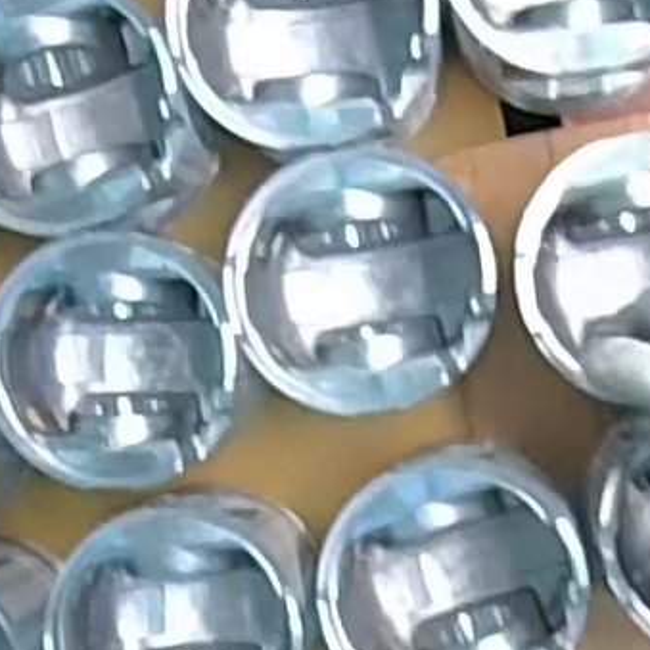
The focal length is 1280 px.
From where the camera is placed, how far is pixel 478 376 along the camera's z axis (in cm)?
61.0

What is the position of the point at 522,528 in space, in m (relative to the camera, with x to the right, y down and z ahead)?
(0.089, 0.091, 0.568)

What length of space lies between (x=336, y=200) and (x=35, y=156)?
0.16m

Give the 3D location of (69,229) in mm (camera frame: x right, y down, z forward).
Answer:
(-111, -41, 560)

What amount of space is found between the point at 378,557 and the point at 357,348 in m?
0.10

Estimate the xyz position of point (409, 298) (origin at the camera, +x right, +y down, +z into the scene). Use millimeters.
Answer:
(39, -12, 586)

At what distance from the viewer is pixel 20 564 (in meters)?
0.62

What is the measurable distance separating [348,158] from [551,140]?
12.3cm

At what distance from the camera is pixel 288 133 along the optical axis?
21.11 inches

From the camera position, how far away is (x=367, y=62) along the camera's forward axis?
598 millimetres

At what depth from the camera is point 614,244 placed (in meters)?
0.56

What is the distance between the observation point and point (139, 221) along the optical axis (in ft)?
1.92

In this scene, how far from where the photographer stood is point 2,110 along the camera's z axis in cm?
60.6

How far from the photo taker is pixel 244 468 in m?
0.63

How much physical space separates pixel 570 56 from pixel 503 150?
0.09 m

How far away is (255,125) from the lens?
0.54m
